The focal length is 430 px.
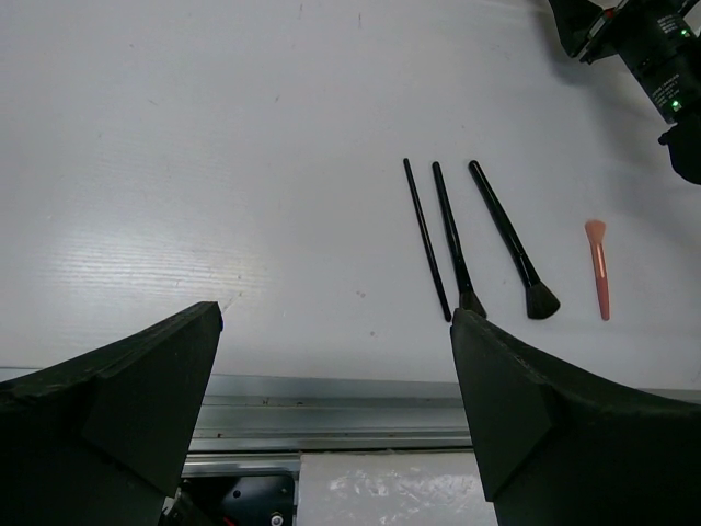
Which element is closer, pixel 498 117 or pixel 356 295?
pixel 356 295

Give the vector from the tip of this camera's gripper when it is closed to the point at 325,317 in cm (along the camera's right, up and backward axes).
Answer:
(-1.8, -3.2, -26.6)

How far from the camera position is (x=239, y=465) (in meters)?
0.39

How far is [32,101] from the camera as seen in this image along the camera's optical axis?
373 millimetres

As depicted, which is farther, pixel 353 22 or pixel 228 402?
pixel 353 22

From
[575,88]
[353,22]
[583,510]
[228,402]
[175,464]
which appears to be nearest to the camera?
[583,510]

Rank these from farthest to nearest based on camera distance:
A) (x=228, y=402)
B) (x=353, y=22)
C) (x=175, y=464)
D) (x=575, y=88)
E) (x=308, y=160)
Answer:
(x=575, y=88), (x=353, y=22), (x=308, y=160), (x=228, y=402), (x=175, y=464)

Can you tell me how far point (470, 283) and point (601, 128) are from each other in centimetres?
27.5

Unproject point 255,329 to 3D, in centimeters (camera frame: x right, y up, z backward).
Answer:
(-8.8, -5.7, -39.8)

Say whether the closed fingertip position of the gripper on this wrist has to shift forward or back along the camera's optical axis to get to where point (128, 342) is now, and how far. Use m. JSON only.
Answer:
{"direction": "back", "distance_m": 0.046}

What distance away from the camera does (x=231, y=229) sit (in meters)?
0.40

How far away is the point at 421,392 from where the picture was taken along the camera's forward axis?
436 mm

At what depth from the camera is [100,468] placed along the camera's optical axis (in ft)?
0.27

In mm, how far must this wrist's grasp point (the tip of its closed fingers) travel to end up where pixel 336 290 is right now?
271

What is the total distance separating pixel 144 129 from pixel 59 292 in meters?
0.16

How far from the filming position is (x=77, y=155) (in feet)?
1.24

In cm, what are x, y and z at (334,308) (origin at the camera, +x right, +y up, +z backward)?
(-1.5, -4.0, -41.8)

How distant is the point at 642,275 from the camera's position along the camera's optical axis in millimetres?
516

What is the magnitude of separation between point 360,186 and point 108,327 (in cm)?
26.6

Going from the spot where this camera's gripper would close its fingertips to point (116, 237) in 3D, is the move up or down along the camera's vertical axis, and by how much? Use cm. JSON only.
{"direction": "up", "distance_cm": 4.3}

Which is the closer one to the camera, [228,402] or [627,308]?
[228,402]

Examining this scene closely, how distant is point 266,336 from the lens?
399 mm

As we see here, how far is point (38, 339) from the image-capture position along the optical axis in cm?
35.4

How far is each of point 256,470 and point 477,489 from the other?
0.715 ft

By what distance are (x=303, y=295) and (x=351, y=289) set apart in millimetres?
47

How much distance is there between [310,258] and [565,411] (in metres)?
0.36

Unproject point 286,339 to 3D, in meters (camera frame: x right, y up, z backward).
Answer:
(-0.060, -0.067, -0.404)
